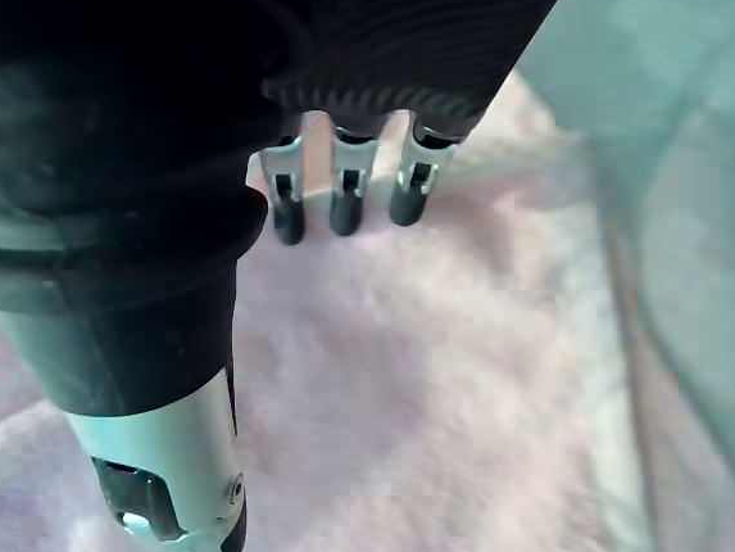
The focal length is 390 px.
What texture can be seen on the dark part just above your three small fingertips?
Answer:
Fine ridges or wavy lines
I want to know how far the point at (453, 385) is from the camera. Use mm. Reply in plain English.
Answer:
Measured from the camera, the point at (453, 385) is 219 mm away.
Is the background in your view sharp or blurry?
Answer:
The background is blurry, with little fine detail visible.
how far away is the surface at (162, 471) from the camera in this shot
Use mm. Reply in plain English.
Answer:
Judging by eye, the surface at (162, 471) is 67 mm from the camera.
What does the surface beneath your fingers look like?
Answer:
Pale, soft-looking, fabric-like surface
